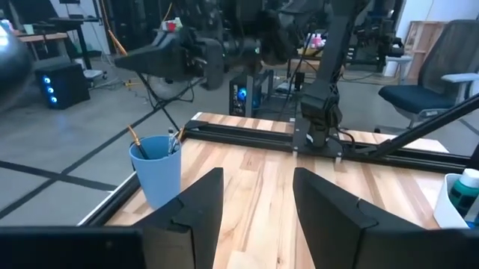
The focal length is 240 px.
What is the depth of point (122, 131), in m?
2.52
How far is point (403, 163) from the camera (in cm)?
58.1
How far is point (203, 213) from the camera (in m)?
0.07
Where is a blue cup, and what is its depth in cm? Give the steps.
Pixel: (159, 169)
Opposite edges: (138, 177), (180, 161)
Size in the image = sqrt((180 - 138)**2 + (177 - 161)**2) = 45 px
Actual size ~ 7.3 cm
Distance from the camera = focal length * actual size / size in the image = 240 * 7.3 / 45 = 38.9 cm
